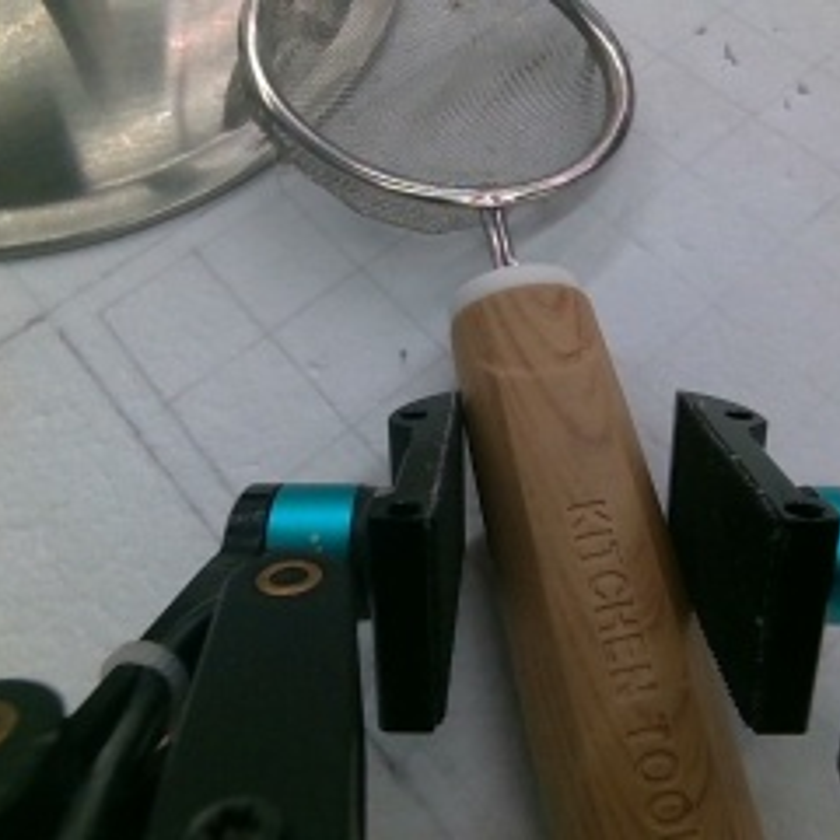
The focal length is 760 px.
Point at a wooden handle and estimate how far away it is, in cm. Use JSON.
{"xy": [638, 764], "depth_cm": 7.5}
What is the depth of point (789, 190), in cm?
14.2
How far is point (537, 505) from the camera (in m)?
0.086
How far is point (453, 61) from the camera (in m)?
0.160
